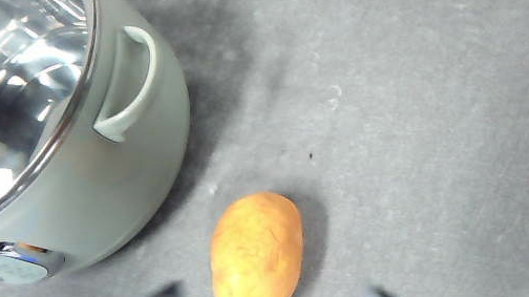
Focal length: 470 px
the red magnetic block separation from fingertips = not found
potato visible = 1
